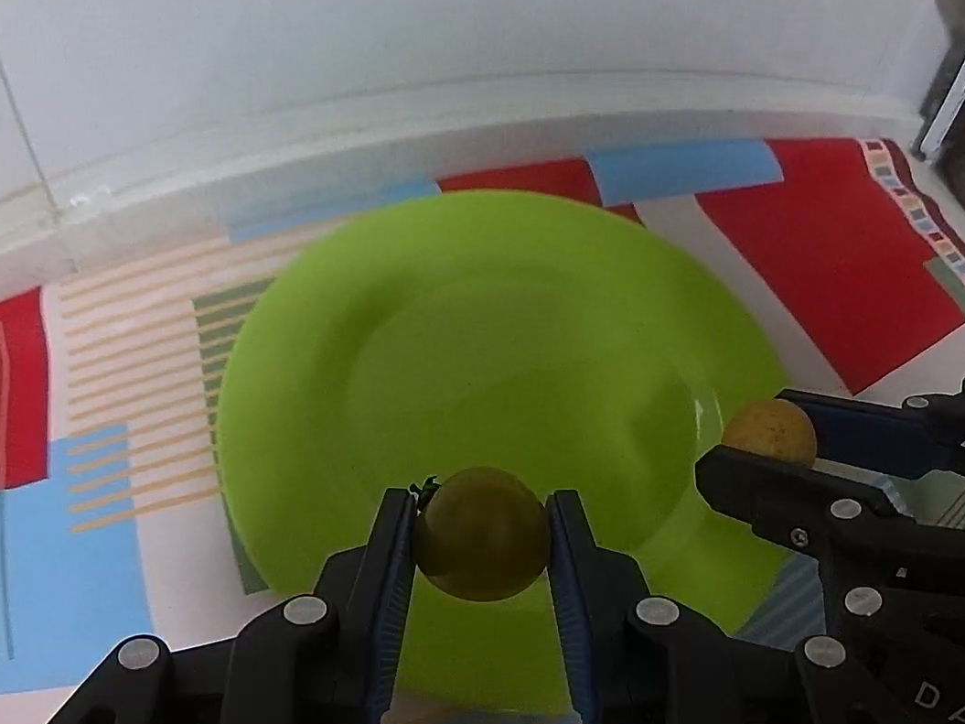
- Planning a pinch grasp: is the green fruit at pixel (484, 541) narrower than the 50 millimetres finger gap?
- Yes.
- What is the depth value of the green fruit at pixel (484, 541) in mm? Tell me briefly.
- Around 101 millimetres.
- What's the distance from my viewpoint to the lime green plate at pixel (540, 339) in mm? Tell me briefly.
- 231 millimetres from the camera.
